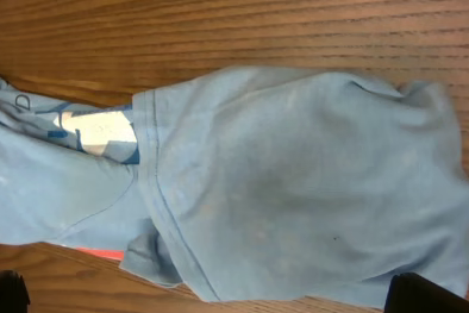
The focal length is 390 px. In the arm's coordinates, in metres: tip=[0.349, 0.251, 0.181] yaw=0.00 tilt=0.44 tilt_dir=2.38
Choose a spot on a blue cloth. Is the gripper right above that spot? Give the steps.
Blue cloth: at (295, 194)
Spot straight below the gripper: (287, 175)
Gap right in the image ≈ 0.006 m
Gap up in the image ≈ -0.012 m
Image right, in the arm's axes = (cos(yaw), sin(yaw)) = (cos(0.00), sin(0.00)) = (1.000, 0.000)
Image up, in the arm's axes = (-sin(yaw), cos(yaw)) = (0.000, 1.000)
Move = gap right × image right + gap up × image up = 0.006 × (1.000, 0.000) + (-0.012) × (0.000, 1.000) = (0.006, -0.012) m
Goal = tip + move = (0.349, 0.251) + (0.006, -0.012) = (0.355, 0.239) m
Length of the move = √(0.006² + (-0.012)²) = 0.013 m
Lined up (within 0.02 m)? 0.013 < 0.02, so yes
